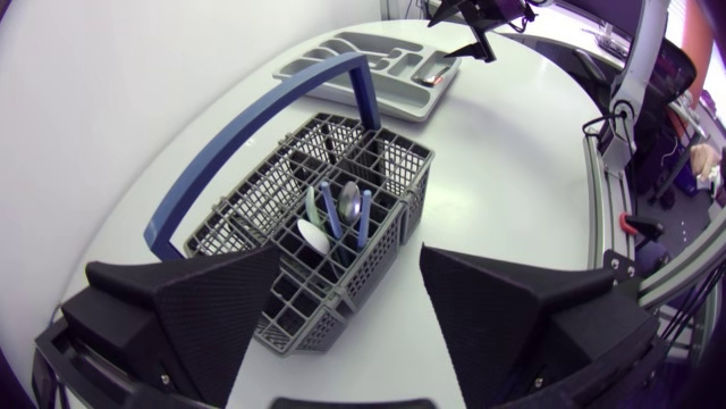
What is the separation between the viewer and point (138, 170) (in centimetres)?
48.6

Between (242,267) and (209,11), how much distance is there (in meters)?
0.727

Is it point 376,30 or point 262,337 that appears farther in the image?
point 376,30

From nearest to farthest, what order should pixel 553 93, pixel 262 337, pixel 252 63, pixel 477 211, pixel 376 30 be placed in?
pixel 262 337 → pixel 477 211 → pixel 553 93 → pixel 252 63 → pixel 376 30

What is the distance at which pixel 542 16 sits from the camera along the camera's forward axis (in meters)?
0.939

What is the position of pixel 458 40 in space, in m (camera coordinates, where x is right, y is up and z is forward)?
(0.335, 0.456, 0.667)

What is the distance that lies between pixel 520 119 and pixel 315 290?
47.5 centimetres

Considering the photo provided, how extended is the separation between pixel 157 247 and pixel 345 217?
0.433 feet

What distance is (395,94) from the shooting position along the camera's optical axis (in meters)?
0.486

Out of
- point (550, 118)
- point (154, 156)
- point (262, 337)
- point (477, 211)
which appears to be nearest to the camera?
point (262, 337)

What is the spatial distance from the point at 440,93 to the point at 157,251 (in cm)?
48.3

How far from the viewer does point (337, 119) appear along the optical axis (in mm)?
285

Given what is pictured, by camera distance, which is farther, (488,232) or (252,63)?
(252,63)

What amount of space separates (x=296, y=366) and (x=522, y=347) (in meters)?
0.269

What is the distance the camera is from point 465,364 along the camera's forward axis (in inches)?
2.52

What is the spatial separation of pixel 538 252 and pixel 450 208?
0.458ft

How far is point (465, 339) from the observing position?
0.066m

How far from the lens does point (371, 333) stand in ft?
0.807

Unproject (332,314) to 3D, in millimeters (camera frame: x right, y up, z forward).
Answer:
(-16, -103, 187)

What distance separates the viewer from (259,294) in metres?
0.084

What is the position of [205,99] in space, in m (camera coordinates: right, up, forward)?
(-0.408, 0.239, 0.605)

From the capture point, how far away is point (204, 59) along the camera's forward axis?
55.0cm

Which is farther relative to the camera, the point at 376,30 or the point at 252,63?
the point at 376,30
